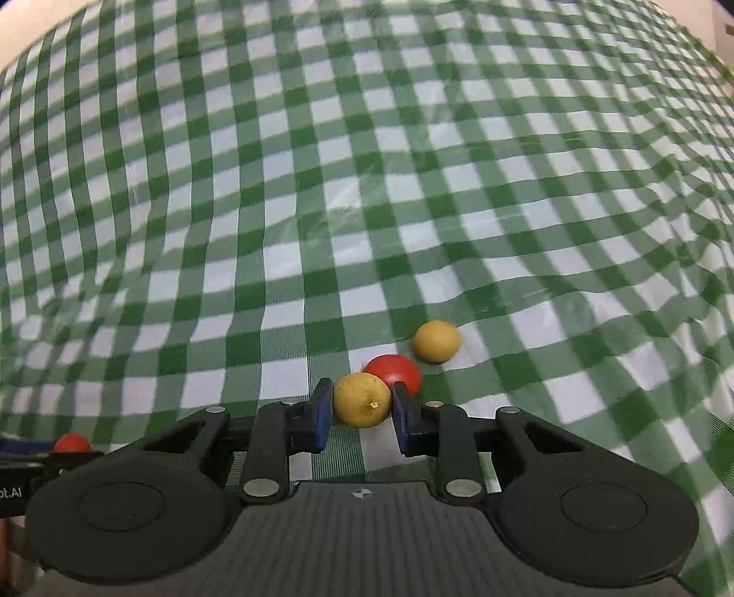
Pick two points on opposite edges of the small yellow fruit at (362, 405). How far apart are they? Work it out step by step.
Actual span ~ 2.3 cm
Edges: (362, 372), (362, 427)
Apparent span = 427 - 372 = 55 px
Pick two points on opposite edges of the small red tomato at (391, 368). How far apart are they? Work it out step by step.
Actual span ~ 3.1 cm
Edges: (374, 358), (421, 386)
Apparent span = sqrt((421 - 374)**2 + (386 - 358)**2) = 55 px
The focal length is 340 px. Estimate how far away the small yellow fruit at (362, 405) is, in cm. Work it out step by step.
Distance from the camera = focal length * actual span / apparent span = 340 * 2.3 / 55 = 14.2 cm
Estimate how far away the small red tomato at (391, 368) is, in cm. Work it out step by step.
Distance from the camera = focal length * actual span / apparent span = 340 * 3.1 / 55 = 19.2 cm
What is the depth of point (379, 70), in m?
0.33
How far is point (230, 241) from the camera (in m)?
0.31
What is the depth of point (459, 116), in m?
0.33
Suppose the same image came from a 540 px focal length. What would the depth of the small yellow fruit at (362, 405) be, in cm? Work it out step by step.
Distance from the camera = focal length * actual span / apparent span = 540 * 2.3 / 55 = 22.6 cm
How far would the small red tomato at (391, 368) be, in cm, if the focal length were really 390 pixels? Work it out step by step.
Distance from the camera = focal length * actual span / apparent span = 390 * 3.1 / 55 = 22.0 cm
